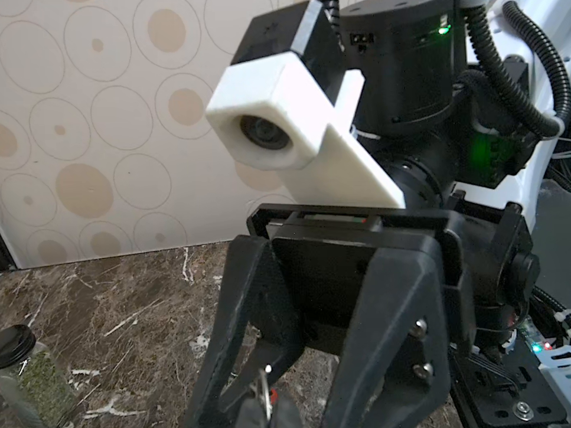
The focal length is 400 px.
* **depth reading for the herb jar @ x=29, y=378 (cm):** 39.1
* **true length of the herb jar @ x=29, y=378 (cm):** 11.3
